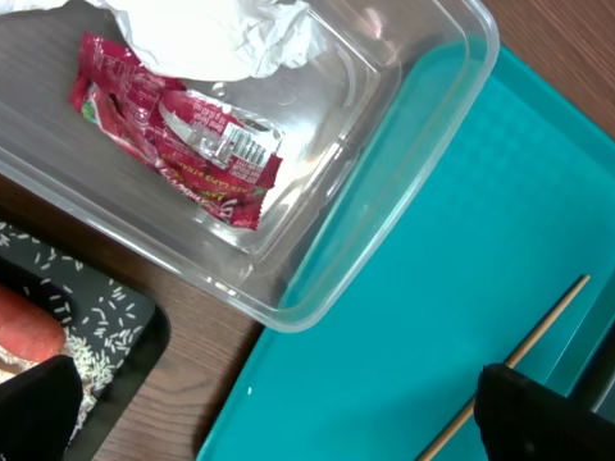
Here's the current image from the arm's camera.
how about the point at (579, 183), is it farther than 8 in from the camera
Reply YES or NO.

YES

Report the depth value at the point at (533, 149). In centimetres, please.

around 35.5 cm

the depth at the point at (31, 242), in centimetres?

around 24.6 cm

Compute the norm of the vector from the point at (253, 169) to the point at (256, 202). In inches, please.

around 1.1 in

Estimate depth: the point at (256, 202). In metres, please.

around 0.243 m

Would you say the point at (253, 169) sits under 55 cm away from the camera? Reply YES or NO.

YES

